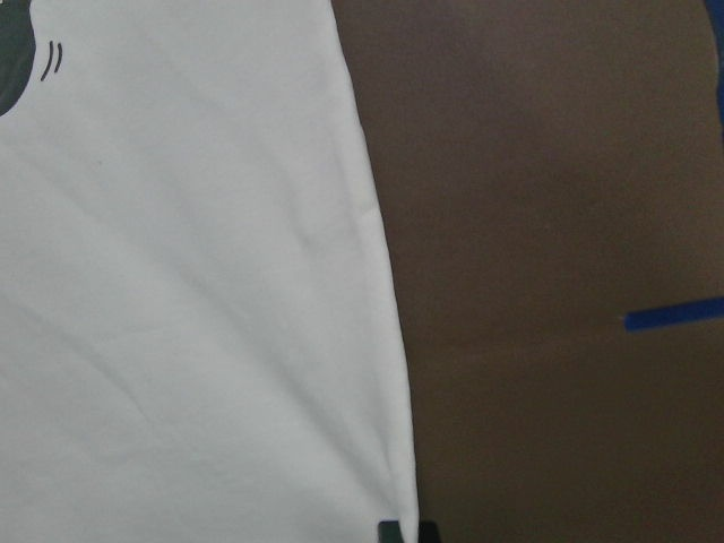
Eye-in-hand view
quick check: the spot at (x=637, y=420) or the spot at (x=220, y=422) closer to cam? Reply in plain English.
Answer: Between the spot at (x=637, y=420) and the spot at (x=220, y=422), the one closer to the camera is the spot at (x=637, y=420).
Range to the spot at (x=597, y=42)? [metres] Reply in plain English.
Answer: Measured from the camera, the spot at (x=597, y=42) is 0.239 m away.
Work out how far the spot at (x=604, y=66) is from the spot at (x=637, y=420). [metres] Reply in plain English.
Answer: The spot at (x=604, y=66) and the spot at (x=637, y=420) sit about 0.173 m from each other.
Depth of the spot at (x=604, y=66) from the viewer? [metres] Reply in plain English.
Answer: From the viewpoint of this photo, the spot at (x=604, y=66) is 0.240 m away.
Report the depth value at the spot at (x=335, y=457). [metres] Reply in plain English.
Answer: From where the picture was taken, the spot at (x=335, y=457) is about 0.281 m away.
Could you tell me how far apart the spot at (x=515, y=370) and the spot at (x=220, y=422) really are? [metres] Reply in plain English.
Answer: The direct distance between the spot at (x=515, y=370) and the spot at (x=220, y=422) works out to 0.168 m.
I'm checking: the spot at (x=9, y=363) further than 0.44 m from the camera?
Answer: no
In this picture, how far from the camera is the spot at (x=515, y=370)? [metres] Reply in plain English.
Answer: The camera is separated from the spot at (x=515, y=370) by 0.269 m.
